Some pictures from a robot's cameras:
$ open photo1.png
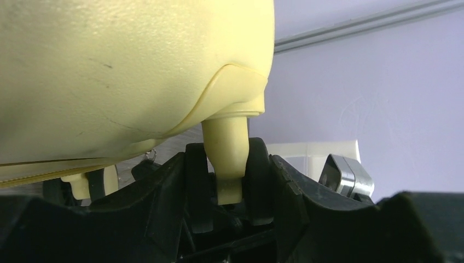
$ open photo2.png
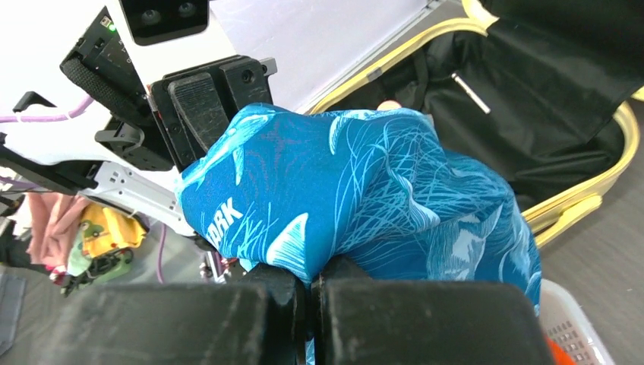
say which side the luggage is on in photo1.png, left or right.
left
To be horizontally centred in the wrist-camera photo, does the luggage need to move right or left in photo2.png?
left
